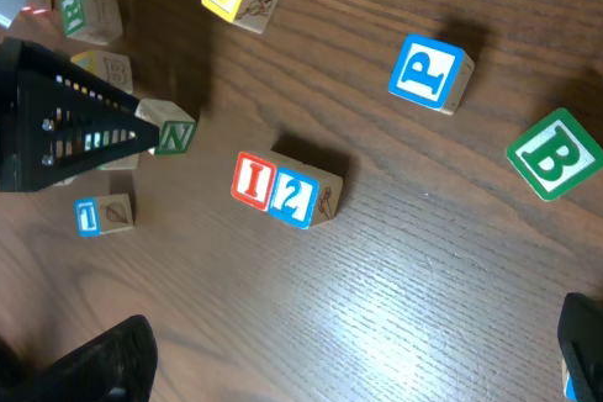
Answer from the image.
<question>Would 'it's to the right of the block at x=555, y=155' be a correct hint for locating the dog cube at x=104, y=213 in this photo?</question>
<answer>no</answer>
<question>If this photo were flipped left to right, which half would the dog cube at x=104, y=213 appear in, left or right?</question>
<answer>right</answer>
